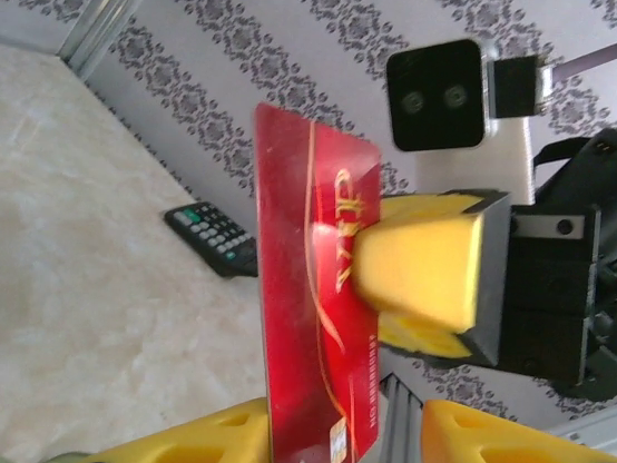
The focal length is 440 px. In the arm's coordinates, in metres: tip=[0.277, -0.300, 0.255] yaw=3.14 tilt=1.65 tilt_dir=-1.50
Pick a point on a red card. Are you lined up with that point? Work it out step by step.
Red card: at (313, 325)
Going straight down, the gripper lands at: (323, 444)
Offset right in the picture ≈ -0.019 m
Offset up in the picture ≈ 0.007 m
Picture right, in the arm's axes = (cos(yaw), sin(yaw)) = (cos(3.14), sin(3.14)) = (-1.000, 0.002)
Picture up, in the arm's axes = (-sin(yaw), cos(yaw)) = (-0.002, -1.000)
Move = offset right × picture right + offset up × picture up = -0.019 × (-1.000, 0.002) + 0.007 × (-0.002, -1.000) = (0.019, -0.007) m
New position = tip + move = (0.277, -0.300) + (0.019, -0.007) = (0.296, -0.307) m
Length of the move = √(0.019² + (-0.007)²) = 0.02025 m
Lined up (within 0.02 m)? 0.02025 ≥ 0.02, so no
